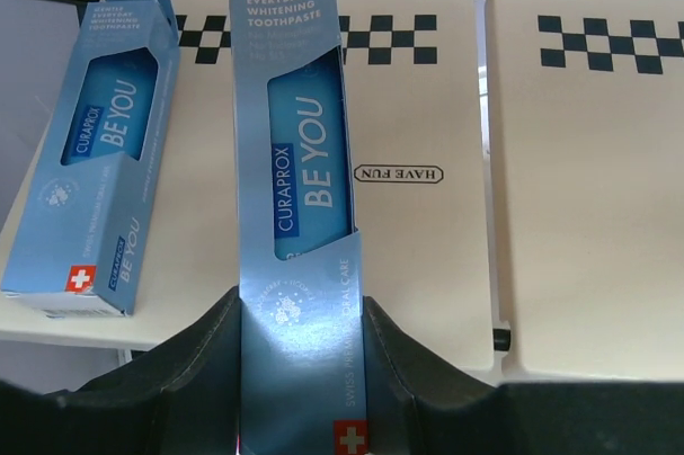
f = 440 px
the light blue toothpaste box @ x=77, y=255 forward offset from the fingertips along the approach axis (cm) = 2.3
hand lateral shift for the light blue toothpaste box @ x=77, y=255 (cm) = left by 8.7
